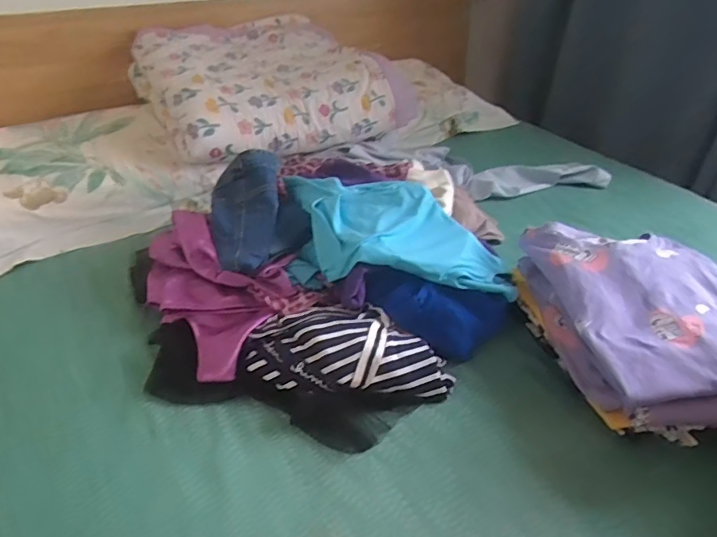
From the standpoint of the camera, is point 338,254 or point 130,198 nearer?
point 338,254

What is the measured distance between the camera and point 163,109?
3.722 ft

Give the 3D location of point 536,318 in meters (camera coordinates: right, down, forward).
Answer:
(0.267, 0.075, 0.787)

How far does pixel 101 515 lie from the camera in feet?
1.83

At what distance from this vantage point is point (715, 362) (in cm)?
60.6

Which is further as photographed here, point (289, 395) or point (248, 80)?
point (248, 80)

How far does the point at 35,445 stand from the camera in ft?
2.06

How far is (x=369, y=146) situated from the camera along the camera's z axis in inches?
47.14

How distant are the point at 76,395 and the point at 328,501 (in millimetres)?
362

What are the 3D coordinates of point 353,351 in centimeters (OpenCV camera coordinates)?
(-0.7, 10.7, 67.5)

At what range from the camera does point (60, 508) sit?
0.57 meters

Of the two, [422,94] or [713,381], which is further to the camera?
[422,94]

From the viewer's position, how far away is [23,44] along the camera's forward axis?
1150mm

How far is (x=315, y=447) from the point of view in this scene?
0.63m

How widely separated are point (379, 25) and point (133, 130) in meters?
1.09

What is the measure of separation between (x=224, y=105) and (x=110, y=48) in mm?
392

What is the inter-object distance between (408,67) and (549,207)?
670 mm

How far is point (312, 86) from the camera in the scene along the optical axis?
115.8cm

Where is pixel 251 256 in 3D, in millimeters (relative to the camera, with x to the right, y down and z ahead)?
(-158, -18, 777)

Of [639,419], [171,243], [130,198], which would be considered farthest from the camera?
[130,198]

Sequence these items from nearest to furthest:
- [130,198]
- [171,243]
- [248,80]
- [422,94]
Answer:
[171,243]
[130,198]
[248,80]
[422,94]

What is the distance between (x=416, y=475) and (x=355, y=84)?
34.40 inches

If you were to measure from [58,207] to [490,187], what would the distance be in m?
0.86
